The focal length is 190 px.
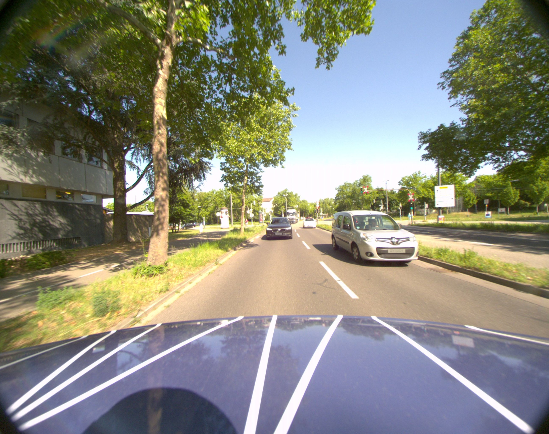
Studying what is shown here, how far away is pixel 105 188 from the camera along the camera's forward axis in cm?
1435

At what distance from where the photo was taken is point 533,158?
44.4 ft

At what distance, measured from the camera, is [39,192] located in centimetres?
1090

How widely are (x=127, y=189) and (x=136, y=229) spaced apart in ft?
21.7

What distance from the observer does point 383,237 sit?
22.5ft

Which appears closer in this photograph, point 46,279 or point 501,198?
point 46,279

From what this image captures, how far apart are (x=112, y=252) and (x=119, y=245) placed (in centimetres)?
221

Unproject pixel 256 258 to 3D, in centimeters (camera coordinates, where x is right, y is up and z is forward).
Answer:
(-80, -165, 807)

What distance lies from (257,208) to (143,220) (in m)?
57.4

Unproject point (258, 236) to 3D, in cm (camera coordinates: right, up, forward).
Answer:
(-158, -159, 1798)

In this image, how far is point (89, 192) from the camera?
13.1 meters

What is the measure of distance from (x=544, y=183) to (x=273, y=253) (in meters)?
67.0

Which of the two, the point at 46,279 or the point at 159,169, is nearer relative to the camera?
the point at 159,169

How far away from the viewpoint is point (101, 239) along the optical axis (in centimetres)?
1435

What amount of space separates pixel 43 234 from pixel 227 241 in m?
10.1

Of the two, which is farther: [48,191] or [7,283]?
[48,191]

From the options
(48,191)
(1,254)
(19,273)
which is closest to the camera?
(19,273)

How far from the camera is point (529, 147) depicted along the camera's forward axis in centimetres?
1576

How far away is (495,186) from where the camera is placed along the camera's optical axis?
2127 inches

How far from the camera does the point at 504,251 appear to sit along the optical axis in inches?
337

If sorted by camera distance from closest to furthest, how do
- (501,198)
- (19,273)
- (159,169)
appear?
(159,169)
(19,273)
(501,198)

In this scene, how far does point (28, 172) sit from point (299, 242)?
15.2 meters

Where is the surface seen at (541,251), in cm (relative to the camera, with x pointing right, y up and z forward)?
(1146, -138, 831)
